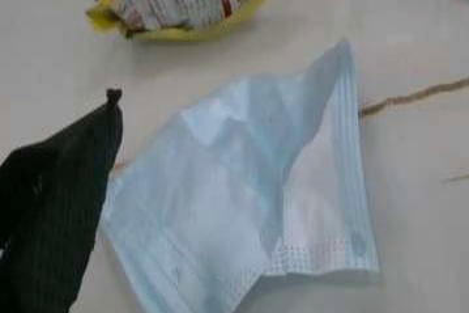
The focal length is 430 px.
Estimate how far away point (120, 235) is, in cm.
19.1
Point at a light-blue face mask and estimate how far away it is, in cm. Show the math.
Location: (244, 190)
Opposite edges: (122, 263), (359, 150)
Span in pixels = sqrt((359 - 122)^2 + (263 - 150)^2) = 263 px
Physical span ≈ 11.5 cm
Distance from the camera = focal length * physical span / span in pixels = 430 * 11.5 / 263 = 18.8 cm
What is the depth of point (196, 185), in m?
0.199
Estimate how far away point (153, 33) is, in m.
0.261
